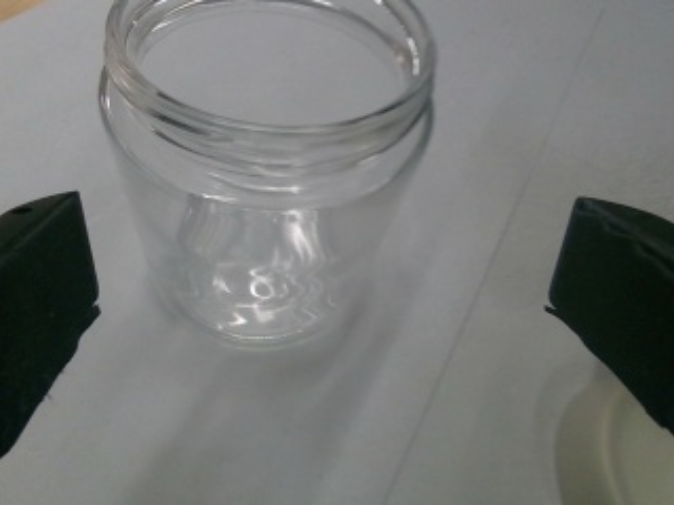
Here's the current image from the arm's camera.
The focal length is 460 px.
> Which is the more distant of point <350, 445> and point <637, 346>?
point <350, 445>
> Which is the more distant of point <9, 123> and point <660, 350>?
point <9, 123>
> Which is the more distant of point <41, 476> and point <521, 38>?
point <521, 38>
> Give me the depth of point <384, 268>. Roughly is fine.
199 millimeters
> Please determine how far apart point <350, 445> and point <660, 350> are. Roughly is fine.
109 millimeters
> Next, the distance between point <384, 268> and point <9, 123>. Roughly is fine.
193 millimeters
